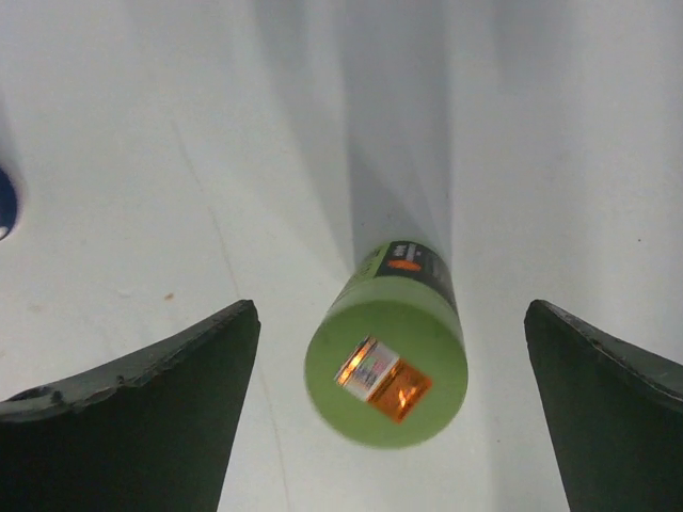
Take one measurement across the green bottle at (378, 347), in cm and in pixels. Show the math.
Physical span ≈ 4.7 cm
Opposite edges: (305, 360), (460, 333)
Apparent span = √((460 − 305)² + (360 − 333)²) = 157 px
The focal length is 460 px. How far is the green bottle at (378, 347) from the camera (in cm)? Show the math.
Depth = focal length × physical span ÷ apparent span = 460 × 4.7 ÷ 157 = 13.8 cm
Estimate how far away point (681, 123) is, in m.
0.216
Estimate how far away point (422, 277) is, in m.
0.161
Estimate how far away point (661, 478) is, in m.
0.074
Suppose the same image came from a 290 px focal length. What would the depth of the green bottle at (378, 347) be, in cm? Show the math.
Depth = focal length × physical span ÷ apparent span = 290 × 4.7 ÷ 157 = 8.7 cm
